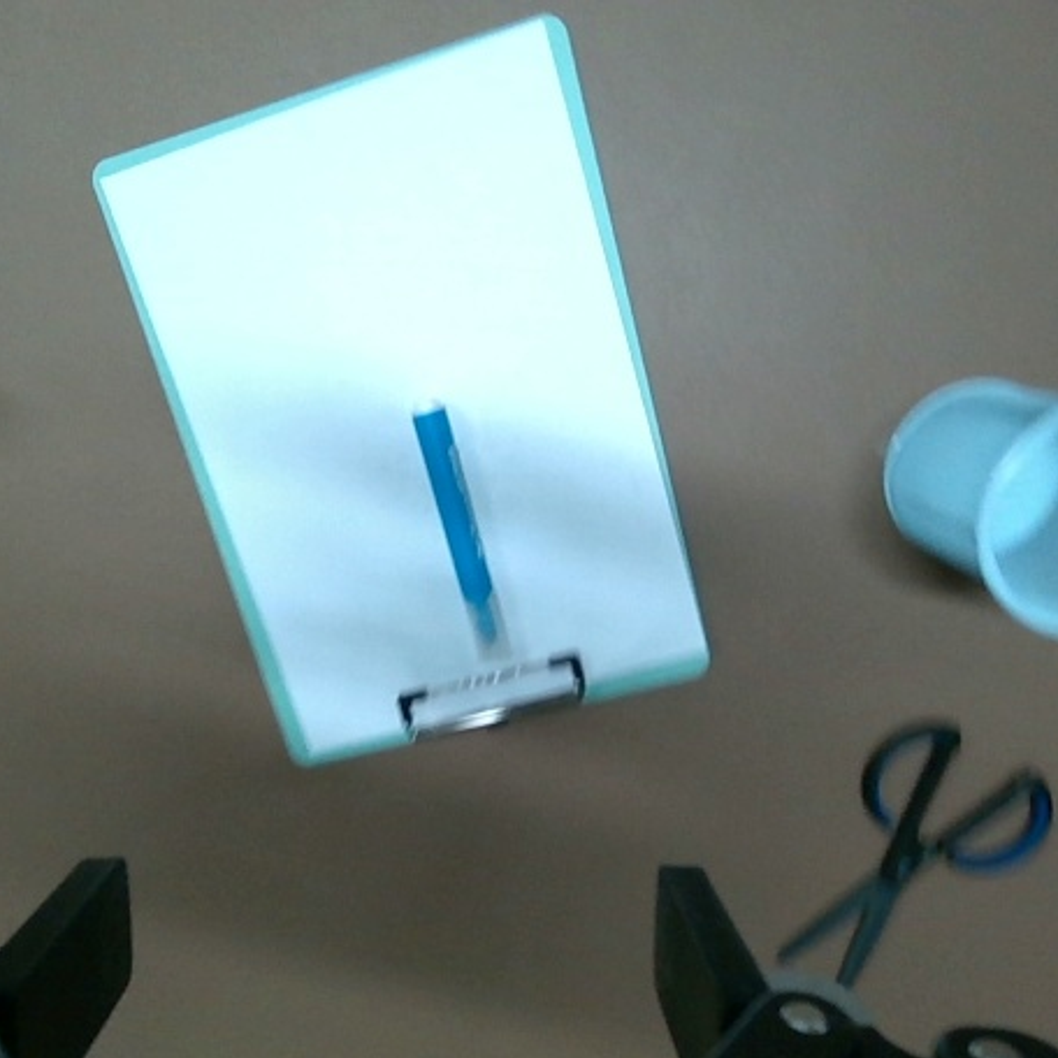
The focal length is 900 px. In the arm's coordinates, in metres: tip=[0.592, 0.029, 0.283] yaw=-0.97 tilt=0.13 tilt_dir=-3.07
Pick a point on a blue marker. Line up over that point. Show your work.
Blue marker: at (455, 520)
Spot straight below the gripper: (467, 559)
Offset right in the image ≈ -0.006 m
Offset up in the image ≈ 0.018 m
Image right, in the arm's axes = (cos(yaw), sin(yaw)) = (cos(-0.97), sin(-0.97)) = (0.565, -0.825)
Image up, in the arm's axes = (-sin(yaw), cos(yaw)) = (0.825, 0.565)
Move = offset right × image right + offset up × image up = -0.006 × (0.565, -0.825) + 0.018 × (0.825, 0.565) = (0.011, 0.015) m
New position = tip + move = (0.592, 0.029) + (0.011, 0.015) = (0.603, 0.044) m
Distance to move = √(0.011² + 0.015²) = 0.019 m
Lined up before the move (within 0.02 m)? 0.019 < 0.02, so yes
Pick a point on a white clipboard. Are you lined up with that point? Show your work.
White clipboard: at (342, 281)
Spot straight below the gripper: (467, 559)
Offset right in the image ≈ -0.056 m
Offset up in the image ≈ 0.128 m
Image right, in the arm's axes = (cos(yaw), sin(yaw)) = (cos(-0.97), sin(-0.97)) = (0.565, -0.825)
Image up, in the arm's axes = (-sin(yaw), cos(yaw)) = (0.825, 0.565)
Move = offset right × image right + offset up × image up = -0.056 × (0.565, -0.825) + 0.128 × (0.825, 0.565) = (0.074, 0.119) m
New position = tip + move = (0.592, 0.029) + (0.074, 0.119) = (0.666, 0.148) m
Distance to move = √(0.074² + 0.119²) = 0.140 m
Lined up (within 0.02 m)? 0.140 ≥ 0.02, so no
